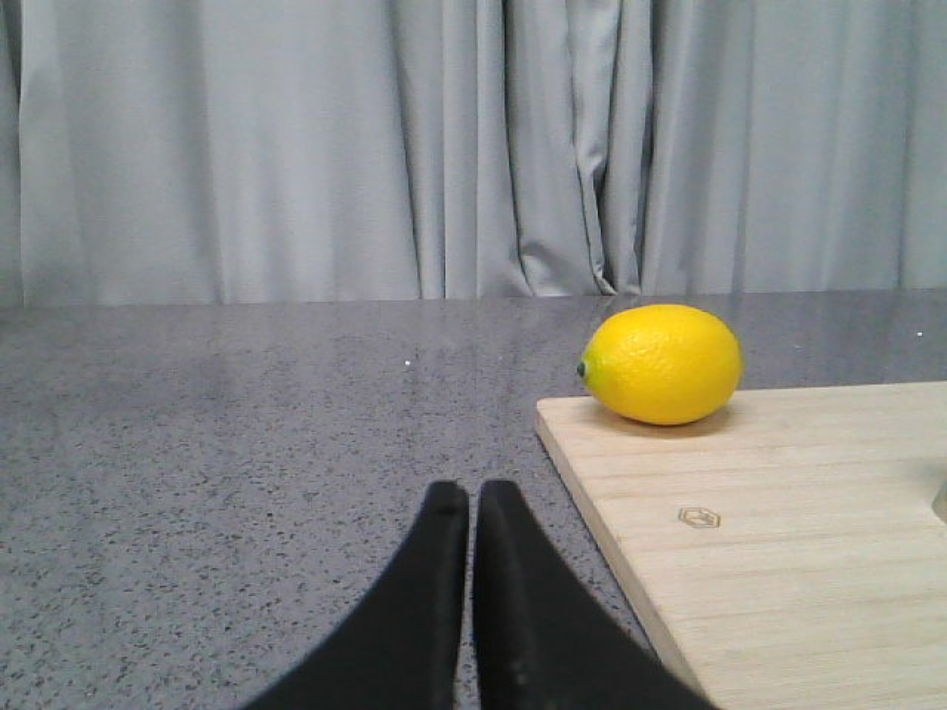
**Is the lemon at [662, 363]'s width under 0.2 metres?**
yep

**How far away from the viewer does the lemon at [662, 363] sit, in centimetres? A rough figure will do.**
37 centimetres

